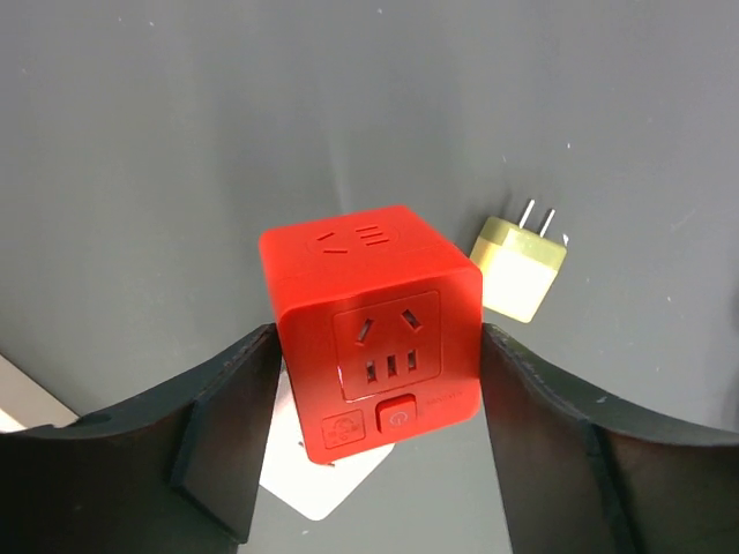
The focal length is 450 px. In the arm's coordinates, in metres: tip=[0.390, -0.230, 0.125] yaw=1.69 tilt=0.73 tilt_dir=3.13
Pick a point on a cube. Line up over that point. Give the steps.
Cube: pixel (375, 329)
Going straight down, the gripper lands at: (378, 335)
Error right in the picture ≈ -0.003 m
Error up in the picture ≈ 0.008 m
Picture right, in the arm's axes = (cos(yaw), sin(yaw)) = (cos(1.69), sin(1.69)) = (-0.119, 0.993)
Picture up, in the arm's axes = (-sin(yaw), cos(yaw)) = (-0.993, -0.119)
Move = error right × picture right + error up × picture up = -0.003 × (-0.119, 0.993) + 0.008 × (-0.993, -0.119) = (-0.008, -0.004) m
New position = tip + move = (0.390, -0.230) + (-0.008, -0.004) = (0.382, -0.234) m
Distance to move = √((-0.008)² + (-0.004)²) = 0.009 m
Lined up already (within 0.02 m)? 0.009 < 0.02, so yes
